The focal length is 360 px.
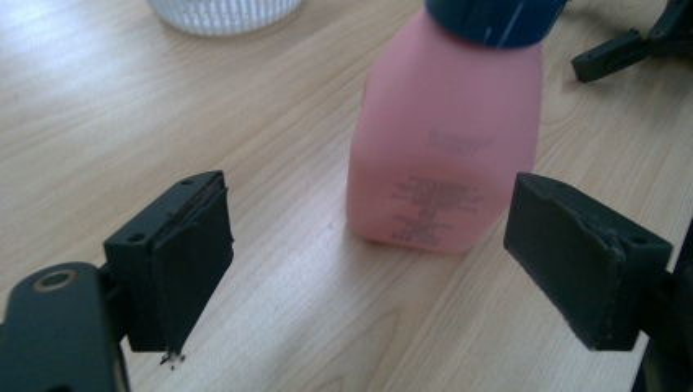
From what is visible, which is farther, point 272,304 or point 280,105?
point 280,105

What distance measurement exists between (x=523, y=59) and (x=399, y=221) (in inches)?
3.17

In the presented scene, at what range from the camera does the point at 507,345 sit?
165 millimetres

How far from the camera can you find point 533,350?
6.47 inches

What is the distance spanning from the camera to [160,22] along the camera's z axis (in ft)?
0.900

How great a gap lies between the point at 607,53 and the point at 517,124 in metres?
0.197

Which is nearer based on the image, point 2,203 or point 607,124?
point 2,203

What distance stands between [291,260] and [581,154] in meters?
0.198

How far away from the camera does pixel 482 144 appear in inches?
4.49

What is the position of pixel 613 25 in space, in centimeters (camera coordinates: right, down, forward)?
(24.0, -15.4, 31.7)

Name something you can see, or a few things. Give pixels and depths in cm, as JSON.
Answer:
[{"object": "pink bottle", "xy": [445, 155], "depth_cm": 11.8}]

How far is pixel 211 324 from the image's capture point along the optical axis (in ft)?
0.525

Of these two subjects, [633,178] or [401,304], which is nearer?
[401,304]

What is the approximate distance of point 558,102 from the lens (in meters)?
0.257

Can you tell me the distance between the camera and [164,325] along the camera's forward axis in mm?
68

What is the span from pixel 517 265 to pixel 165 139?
0.213 metres

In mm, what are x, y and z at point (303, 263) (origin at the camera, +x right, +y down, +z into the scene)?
(-22, 34, 178)

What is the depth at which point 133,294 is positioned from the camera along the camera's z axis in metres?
0.066
